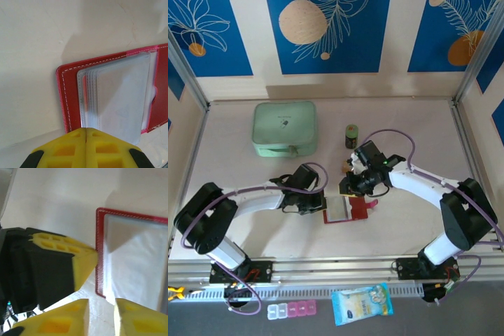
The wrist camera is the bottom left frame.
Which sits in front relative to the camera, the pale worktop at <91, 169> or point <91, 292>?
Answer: the pale worktop at <91, 169>
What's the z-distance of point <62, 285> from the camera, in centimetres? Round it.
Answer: around 16 cm
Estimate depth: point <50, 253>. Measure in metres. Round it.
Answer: around 0.14 m
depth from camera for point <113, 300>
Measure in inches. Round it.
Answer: around 8 in
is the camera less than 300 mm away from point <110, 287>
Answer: yes
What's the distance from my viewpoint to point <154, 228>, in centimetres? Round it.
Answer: around 13 cm
